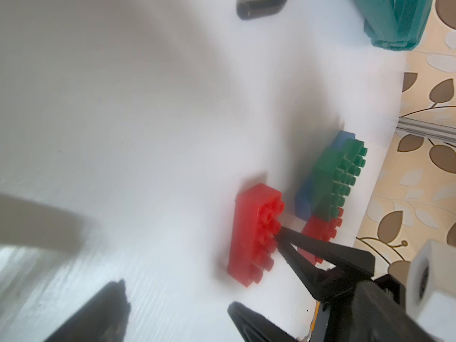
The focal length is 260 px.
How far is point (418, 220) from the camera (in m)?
0.774
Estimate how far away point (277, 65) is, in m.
0.175
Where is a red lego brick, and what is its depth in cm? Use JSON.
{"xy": [259, 204], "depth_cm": 17.1}
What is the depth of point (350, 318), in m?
0.178
